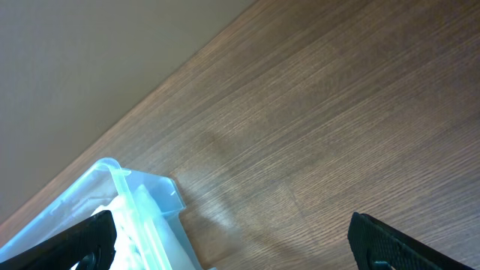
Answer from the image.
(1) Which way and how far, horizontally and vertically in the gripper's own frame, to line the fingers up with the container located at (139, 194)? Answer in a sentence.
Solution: To center the container located at (139, 194) on the tool axis, the gripper moves 12.8 cm left and 12.9 cm down.
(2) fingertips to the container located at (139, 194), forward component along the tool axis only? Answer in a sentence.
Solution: Moving straight along its axis, the tool tip reaches the level of the container located at (139, 194) after 17.8 cm.
